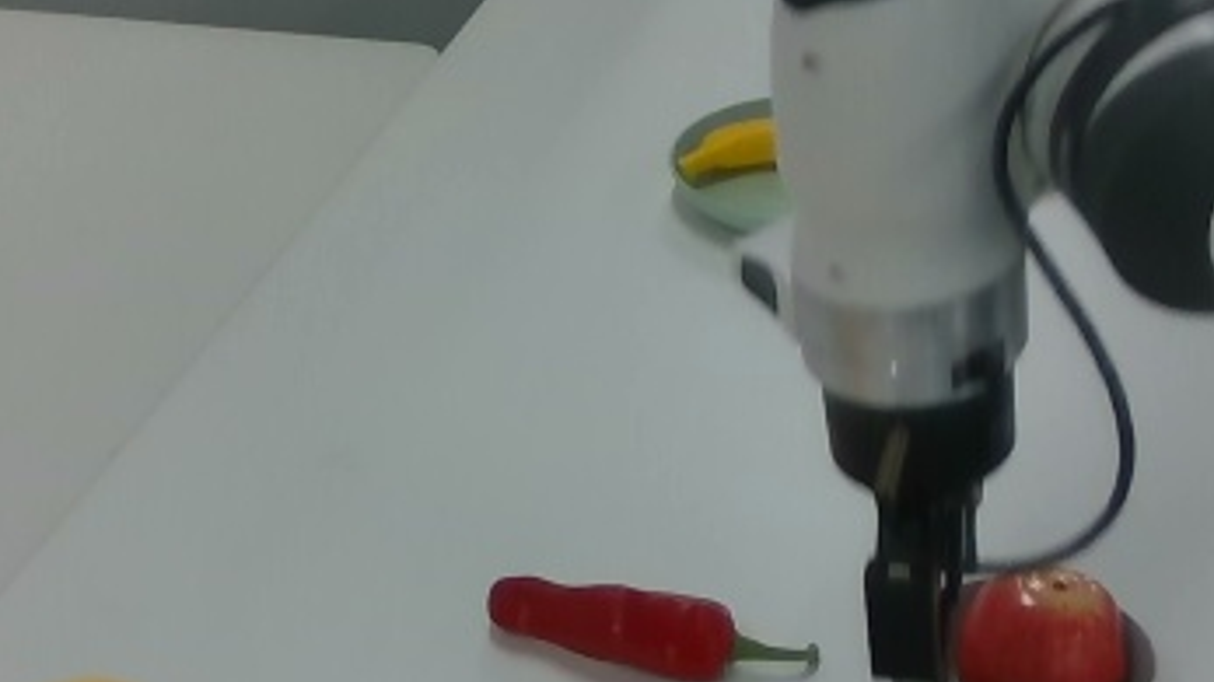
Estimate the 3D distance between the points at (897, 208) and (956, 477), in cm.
13.6
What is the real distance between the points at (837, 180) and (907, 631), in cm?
19.8
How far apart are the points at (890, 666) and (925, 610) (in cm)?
3.7
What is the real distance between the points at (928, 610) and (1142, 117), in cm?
22.8
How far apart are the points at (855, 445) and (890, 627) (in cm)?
7.5
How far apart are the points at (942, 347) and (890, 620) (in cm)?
12.2
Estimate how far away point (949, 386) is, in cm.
80.5
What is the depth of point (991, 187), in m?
0.760
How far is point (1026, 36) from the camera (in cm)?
74.7
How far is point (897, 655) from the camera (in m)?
0.879
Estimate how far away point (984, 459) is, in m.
0.843
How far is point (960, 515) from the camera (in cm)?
87.6
